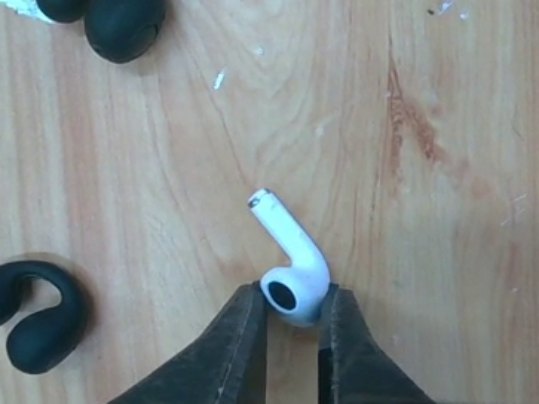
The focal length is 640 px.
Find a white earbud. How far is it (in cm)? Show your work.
Position in the image: (293, 285)
Edge pixels: (284, 207), (301, 326)
Span in pixels = sqrt((301 - 284)^2 + (326 - 207)^2) = 120 px
True span: about 2.8 cm
Depth = focal length * true span / span in pixels = 640 * 2.8 / 120 = 14.9 cm
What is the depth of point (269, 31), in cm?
14.2
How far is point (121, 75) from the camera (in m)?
0.144
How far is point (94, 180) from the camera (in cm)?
14.8
